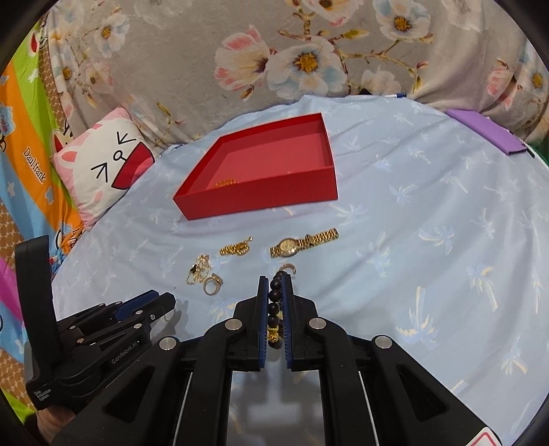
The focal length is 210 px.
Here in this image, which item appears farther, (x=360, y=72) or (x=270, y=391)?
(x=360, y=72)

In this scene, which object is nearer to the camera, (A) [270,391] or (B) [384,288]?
(A) [270,391]

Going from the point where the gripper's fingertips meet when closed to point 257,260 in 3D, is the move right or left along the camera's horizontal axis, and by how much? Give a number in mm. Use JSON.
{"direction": "left", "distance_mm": 21}

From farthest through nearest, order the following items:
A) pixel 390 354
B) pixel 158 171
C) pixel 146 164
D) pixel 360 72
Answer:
pixel 146 164, pixel 158 171, pixel 360 72, pixel 390 354

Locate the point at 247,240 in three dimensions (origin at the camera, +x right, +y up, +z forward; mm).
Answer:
(-34, -12, 259)

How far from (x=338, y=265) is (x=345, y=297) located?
0.036m

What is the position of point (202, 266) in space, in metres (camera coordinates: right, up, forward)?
(-0.091, -0.044, 0.249)

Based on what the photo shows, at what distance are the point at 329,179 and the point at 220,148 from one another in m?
0.312

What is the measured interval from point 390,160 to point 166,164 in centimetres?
58.4

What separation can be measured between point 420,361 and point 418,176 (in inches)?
9.91

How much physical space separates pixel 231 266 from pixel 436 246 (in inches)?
8.96

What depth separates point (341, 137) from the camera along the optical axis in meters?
0.386

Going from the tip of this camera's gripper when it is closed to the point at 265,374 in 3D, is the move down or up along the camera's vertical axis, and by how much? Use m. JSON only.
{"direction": "down", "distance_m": 0.079}

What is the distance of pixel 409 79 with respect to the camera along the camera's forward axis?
1.338 feet

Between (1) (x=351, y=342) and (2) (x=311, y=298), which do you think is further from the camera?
(2) (x=311, y=298)

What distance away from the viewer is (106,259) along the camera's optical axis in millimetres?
333

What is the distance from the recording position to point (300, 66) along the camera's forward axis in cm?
45.2

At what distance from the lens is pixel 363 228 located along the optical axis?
22.2cm

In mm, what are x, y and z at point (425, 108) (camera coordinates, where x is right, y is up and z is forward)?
(405, 331, 396)

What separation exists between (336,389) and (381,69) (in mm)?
679

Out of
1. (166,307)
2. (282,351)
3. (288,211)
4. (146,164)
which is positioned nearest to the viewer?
(282,351)

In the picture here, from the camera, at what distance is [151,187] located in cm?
50.9

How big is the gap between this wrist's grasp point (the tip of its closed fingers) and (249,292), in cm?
8.6

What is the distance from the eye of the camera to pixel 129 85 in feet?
1.522

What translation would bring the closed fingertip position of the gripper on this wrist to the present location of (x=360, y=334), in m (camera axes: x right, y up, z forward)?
(0.066, -0.046, 0.016)

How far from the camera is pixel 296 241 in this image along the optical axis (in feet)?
0.760

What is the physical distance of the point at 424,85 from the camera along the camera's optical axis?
385 mm
